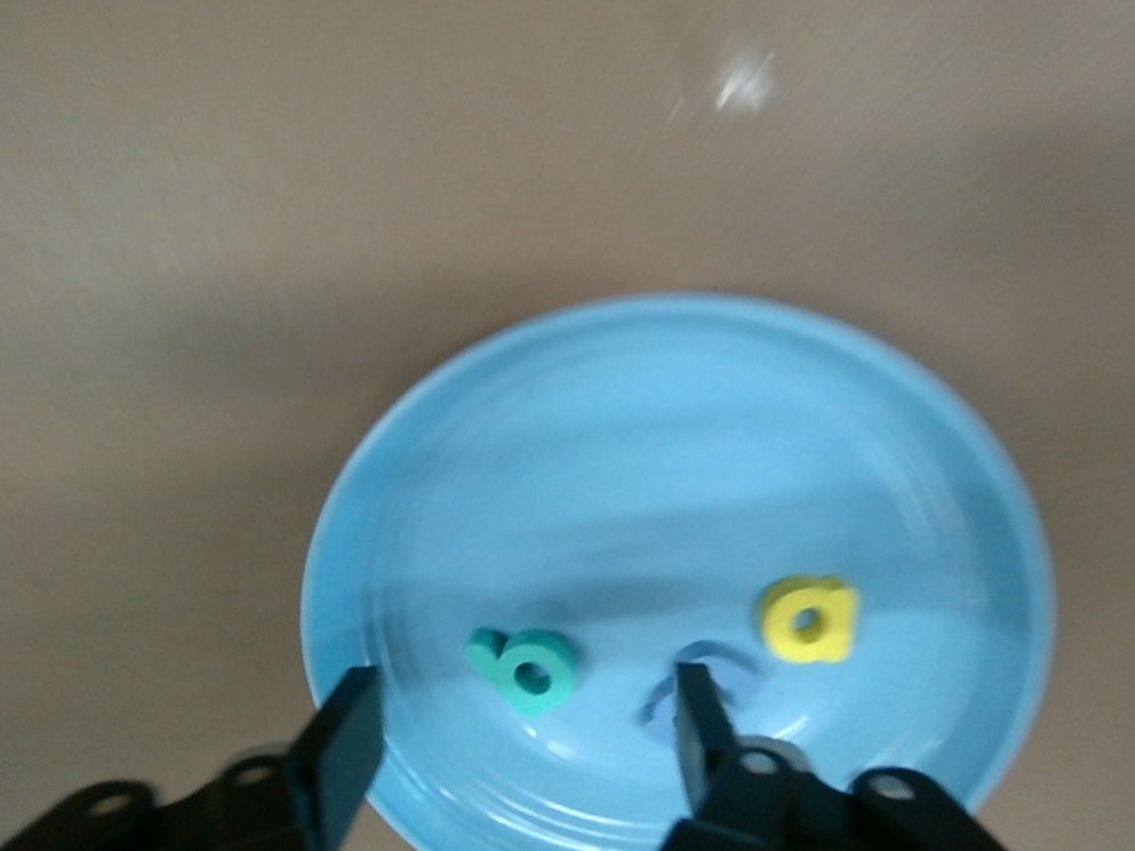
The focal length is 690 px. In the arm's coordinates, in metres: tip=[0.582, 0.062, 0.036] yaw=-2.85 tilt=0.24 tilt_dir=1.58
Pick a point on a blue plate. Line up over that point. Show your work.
Blue plate: pixel (605, 477)
Spot straight below the gripper: (546, 605)
Offset right in the image ~ 0.018 m
Offset up in the image ~ 0.039 m
Image right, in the arm's axes = (cos(yaw), sin(yaw)) = (cos(-2.85), sin(-2.85)) = (-0.958, -0.287)
Image up, in the arm's axes = (-sin(yaw), cos(yaw)) = (0.287, -0.958)
Move = offset right * image right + offset up * image up = 0.018 * (-0.958, -0.287) + 0.039 * (0.287, -0.958) = (-0.006, -0.043) m
New position = tip + move = (0.582, 0.062) + (-0.006, -0.043) = (0.576, 0.019) m
Distance to move = sqrt((-0.006)**2 + (-0.043)**2) = 0.043 m
Lined up before moving (within 0.02 m)? 0.043 >= 0.02, so no
